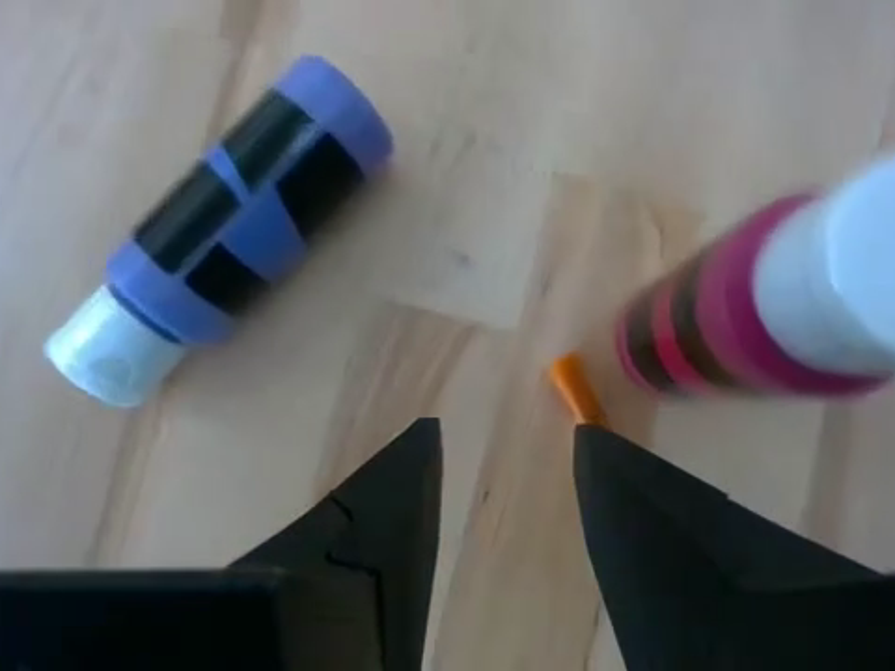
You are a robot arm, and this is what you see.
jaw alignment to the upright magenta bottle located at (843, 280):
right by 3.5cm, up by 3.8cm
the paintbrush located at (577, 388) left/right of gripper:
right
measured depth of the paintbrush located at (577, 388):
16.3cm
